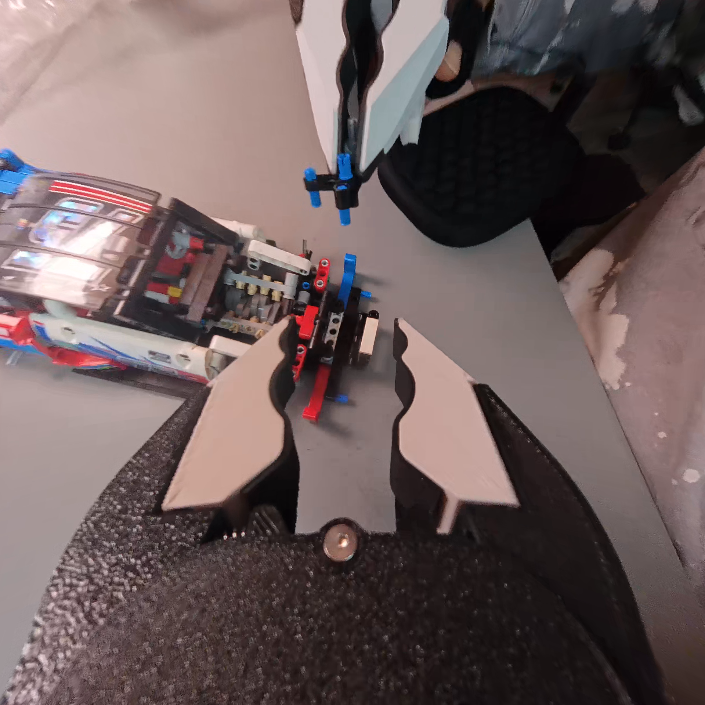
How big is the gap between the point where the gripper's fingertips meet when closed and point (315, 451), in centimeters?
9.2

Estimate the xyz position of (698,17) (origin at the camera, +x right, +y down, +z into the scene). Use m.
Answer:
(0.265, -0.257, 0.227)

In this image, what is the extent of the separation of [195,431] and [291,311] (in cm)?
12.5

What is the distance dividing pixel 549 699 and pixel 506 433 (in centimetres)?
4.9

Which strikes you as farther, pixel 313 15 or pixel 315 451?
pixel 315 451

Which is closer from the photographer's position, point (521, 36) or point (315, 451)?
point (315, 451)

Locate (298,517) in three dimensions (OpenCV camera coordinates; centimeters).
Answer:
(-3.3, 10.1, 18.1)

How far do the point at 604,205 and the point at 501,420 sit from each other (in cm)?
41.4

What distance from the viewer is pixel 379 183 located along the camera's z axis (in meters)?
0.260

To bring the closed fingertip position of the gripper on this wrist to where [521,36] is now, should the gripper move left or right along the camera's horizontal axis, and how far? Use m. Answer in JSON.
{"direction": "right", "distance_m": 0.126}

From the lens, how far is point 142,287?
0.488 feet

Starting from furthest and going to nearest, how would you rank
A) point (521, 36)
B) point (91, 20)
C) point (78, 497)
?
point (91, 20), point (521, 36), point (78, 497)

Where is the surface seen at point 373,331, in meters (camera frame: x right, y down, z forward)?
(0.014, -0.014, 0.191)

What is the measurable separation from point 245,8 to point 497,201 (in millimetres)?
343

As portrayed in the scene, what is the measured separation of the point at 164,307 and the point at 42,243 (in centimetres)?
6.0

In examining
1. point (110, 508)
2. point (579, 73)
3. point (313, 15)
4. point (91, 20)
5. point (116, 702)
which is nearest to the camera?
point (116, 702)

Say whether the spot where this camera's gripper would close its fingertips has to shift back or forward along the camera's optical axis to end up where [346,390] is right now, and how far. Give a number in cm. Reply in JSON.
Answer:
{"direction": "forward", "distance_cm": 5.3}

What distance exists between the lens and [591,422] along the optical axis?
211 millimetres

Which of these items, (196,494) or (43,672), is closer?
(43,672)

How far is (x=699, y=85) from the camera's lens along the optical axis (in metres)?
1.195

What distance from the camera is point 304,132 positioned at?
272mm

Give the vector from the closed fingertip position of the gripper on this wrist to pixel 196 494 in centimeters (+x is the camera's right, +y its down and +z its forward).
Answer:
(-3.3, 4.5, -9.0)

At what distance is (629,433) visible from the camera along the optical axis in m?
0.205

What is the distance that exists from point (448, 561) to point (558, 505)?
30mm

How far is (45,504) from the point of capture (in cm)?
17.4

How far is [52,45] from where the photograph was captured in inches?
10.84

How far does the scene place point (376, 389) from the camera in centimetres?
20.8
